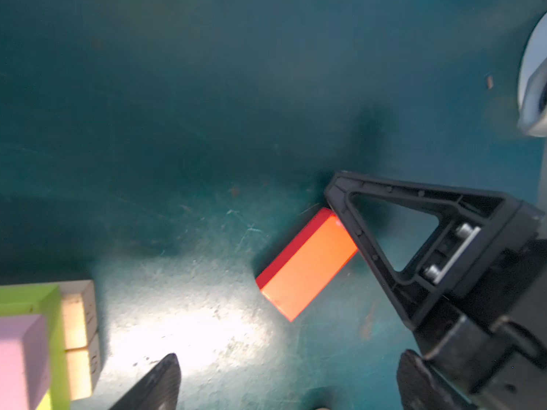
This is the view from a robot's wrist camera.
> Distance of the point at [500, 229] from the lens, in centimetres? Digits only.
8.7
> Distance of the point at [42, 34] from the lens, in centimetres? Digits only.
10.6
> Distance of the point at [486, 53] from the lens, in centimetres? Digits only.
17.1
